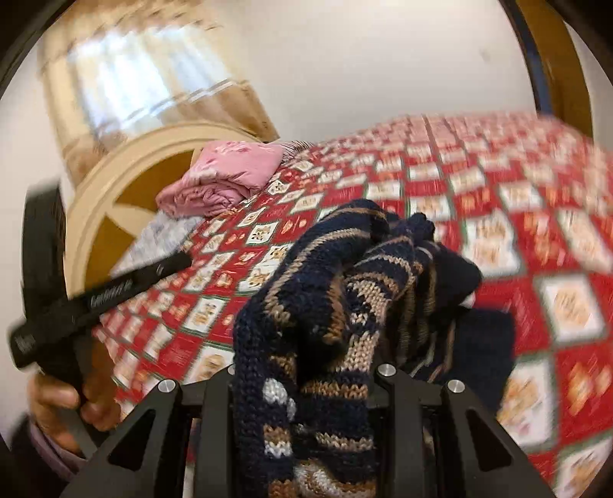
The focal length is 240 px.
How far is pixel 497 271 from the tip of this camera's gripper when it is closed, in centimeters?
24.7

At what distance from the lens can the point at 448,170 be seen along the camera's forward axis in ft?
1.496

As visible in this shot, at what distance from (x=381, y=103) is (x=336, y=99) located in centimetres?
37.7

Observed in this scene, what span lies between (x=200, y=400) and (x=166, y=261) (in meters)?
0.135

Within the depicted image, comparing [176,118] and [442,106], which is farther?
[442,106]

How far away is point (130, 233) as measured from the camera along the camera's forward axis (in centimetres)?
84.1

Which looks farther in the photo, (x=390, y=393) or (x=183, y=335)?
(x=183, y=335)

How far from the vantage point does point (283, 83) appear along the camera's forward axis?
1.564 m

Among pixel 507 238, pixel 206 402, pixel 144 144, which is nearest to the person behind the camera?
pixel 206 402

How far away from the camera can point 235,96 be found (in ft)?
4.422

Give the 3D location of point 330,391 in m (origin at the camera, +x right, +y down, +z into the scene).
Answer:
(0.007, 0.039, 0.065)

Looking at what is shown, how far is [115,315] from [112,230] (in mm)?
405

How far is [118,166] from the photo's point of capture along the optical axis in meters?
0.751

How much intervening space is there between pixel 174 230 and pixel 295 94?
155.9 cm

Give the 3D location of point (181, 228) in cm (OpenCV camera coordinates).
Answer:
(-52.3, -14.4, 86.0)

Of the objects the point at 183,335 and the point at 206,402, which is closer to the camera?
the point at 206,402

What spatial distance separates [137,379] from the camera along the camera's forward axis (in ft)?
1.062

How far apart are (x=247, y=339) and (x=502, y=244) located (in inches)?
13.20

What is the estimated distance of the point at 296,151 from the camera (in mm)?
1328

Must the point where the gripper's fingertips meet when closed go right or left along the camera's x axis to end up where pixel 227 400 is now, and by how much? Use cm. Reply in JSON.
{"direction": "left", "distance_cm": 2.6}

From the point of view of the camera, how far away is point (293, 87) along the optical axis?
158.1 centimetres

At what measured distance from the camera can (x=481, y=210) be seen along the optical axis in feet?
1.021

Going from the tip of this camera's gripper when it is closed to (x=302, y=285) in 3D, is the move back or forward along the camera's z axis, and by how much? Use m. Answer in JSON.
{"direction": "back", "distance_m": 0.055}

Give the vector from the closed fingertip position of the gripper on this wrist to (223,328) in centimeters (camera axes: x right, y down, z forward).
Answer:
(-13.5, 6.4, 21.5)

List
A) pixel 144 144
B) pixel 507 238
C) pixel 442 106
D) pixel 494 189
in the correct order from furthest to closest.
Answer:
pixel 442 106
pixel 144 144
pixel 494 189
pixel 507 238

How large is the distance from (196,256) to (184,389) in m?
0.654

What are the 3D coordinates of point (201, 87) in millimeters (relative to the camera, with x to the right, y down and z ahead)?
(-724, -1190, 1129)
